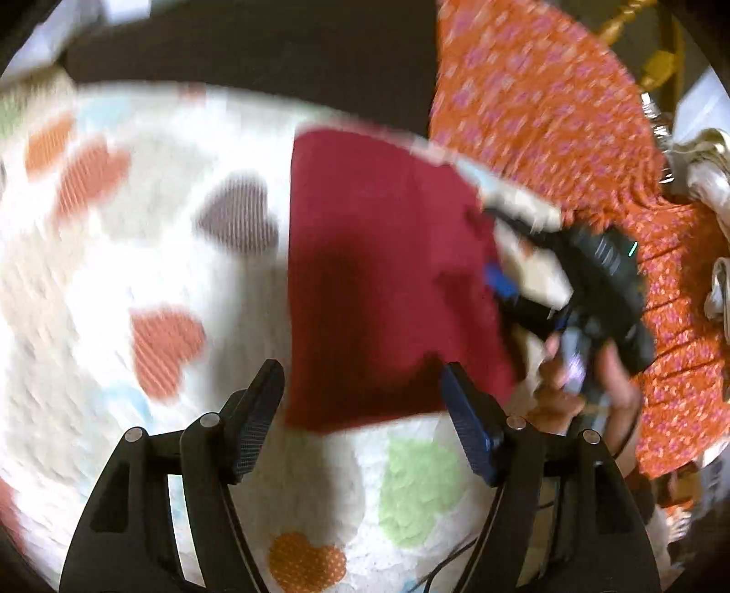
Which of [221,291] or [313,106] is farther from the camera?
[313,106]

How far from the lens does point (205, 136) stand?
0.701 ft

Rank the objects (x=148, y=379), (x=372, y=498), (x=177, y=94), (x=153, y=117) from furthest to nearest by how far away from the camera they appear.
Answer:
(x=177, y=94) > (x=153, y=117) > (x=372, y=498) > (x=148, y=379)

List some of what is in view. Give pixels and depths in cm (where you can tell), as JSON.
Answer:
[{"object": "maroon garment", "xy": [383, 282]}, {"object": "heart-print blanket", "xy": [136, 255], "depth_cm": 15.5}]

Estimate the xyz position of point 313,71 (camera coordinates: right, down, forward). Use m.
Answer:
(-0.062, -0.298, 0.277)

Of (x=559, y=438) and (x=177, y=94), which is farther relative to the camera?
(x=177, y=94)

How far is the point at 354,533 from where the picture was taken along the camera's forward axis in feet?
0.47

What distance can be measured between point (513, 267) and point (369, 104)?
12.00 inches

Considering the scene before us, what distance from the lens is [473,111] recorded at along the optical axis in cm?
34.6

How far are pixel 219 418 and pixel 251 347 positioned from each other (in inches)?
4.21

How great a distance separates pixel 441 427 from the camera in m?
0.20

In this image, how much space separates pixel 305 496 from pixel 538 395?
0.17 meters

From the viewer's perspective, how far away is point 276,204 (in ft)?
0.73

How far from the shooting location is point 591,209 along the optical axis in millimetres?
499

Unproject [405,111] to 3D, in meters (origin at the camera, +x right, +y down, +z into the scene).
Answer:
(0.066, -0.278, 0.349)

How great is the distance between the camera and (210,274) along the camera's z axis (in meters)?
0.18

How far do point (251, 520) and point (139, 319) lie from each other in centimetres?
14.9

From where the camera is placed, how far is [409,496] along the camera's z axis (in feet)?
0.55
